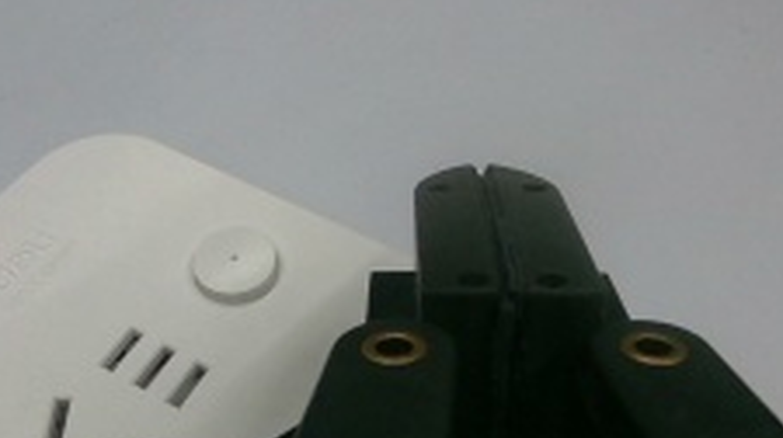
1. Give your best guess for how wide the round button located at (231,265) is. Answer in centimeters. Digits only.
1.4
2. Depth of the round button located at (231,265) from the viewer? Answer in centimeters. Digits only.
12.8
